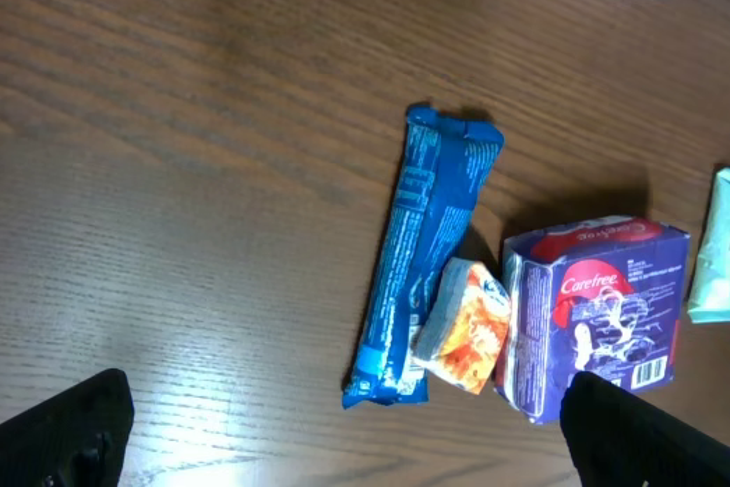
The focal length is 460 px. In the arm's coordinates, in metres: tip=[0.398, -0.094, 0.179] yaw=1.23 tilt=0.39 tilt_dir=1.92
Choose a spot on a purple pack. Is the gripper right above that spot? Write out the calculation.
Purple pack: at (593, 278)
Going straight down, the gripper lands at: (245, 229)
Offset right in the image: about 0.204 m
Offset up in the image: about -0.028 m
Image right, in the arm's axes = (cos(yaw), sin(yaw)) = (cos(1.23), sin(1.23)) = (0.334, 0.942)
Image up, in the arm's axes = (-sin(yaw), cos(yaw)) = (-0.942, 0.334)
Move = offset right * image right + offset up * image up = 0.204 * (0.334, 0.942) + (-0.028) * (-0.942, 0.334) = (0.095, 0.183) m
Target = tip + move = (0.398, -0.094) + (0.095, 0.183) = (0.493, 0.089) m
Distance to move = sqrt(0.095^2 + 0.183^2) = 0.206 m
Lined up (within 0.02 m)? 0.206 >= 0.02, so no
